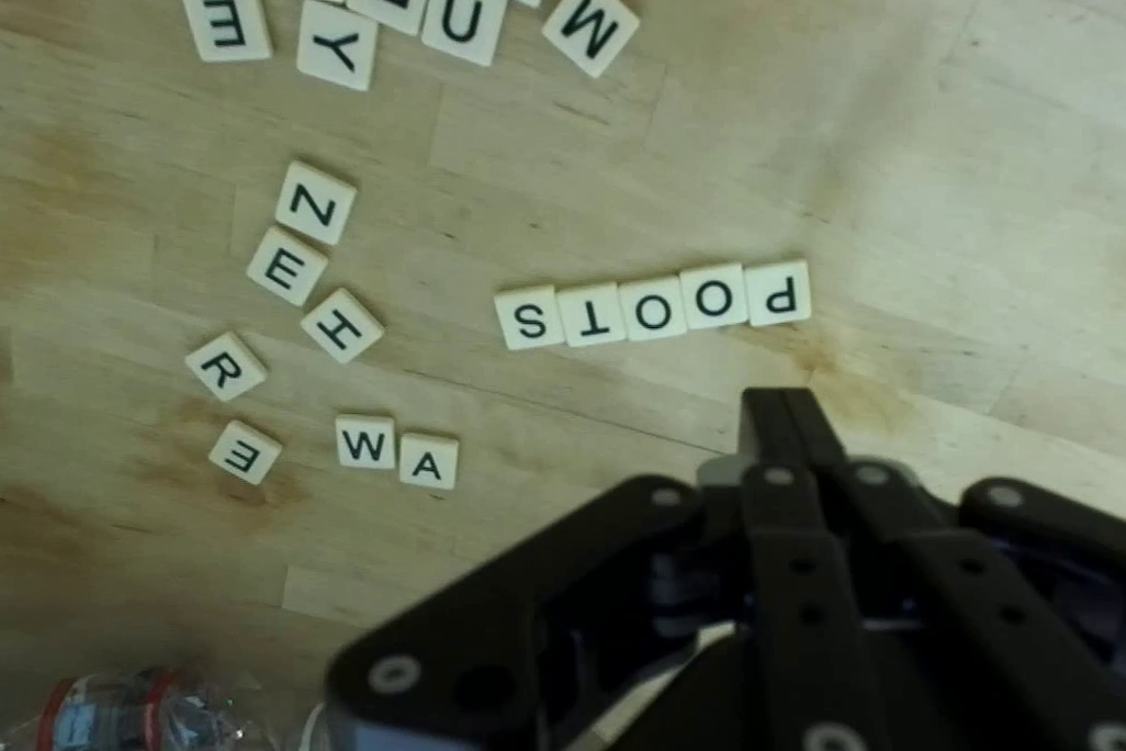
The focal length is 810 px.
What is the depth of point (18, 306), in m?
0.249
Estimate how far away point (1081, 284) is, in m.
0.241
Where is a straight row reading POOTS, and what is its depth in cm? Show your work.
Pixel: (653, 310)
Edge pixels: (500, 323), (809, 288)
Apparent span = √((809 - 500)² + (323 - 288)²) = 311 px
True span ≈ 9.3 cm
Depth = focal length × true span / apparent span = 810 × 9.3 / 311 = 24.2 cm
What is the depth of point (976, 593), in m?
0.092
